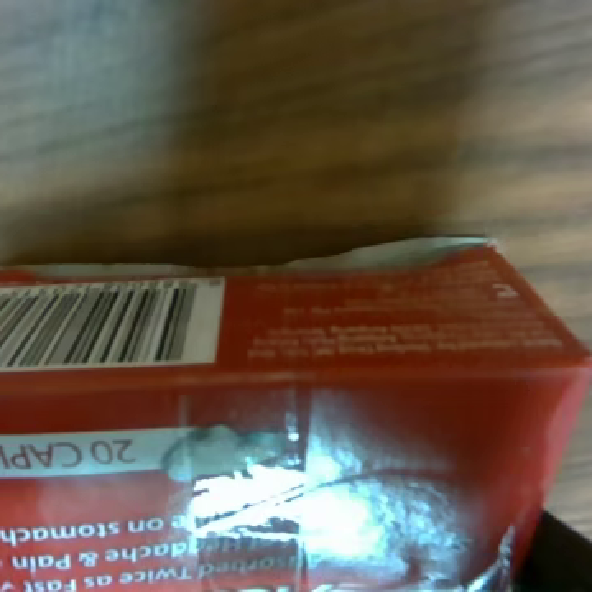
Operator: What is the fingertip distance to the red box @ x=282, y=433?
[a] 3.0 inches [b] 1.7 inches [c] 5.2 inches
Robot: [b]
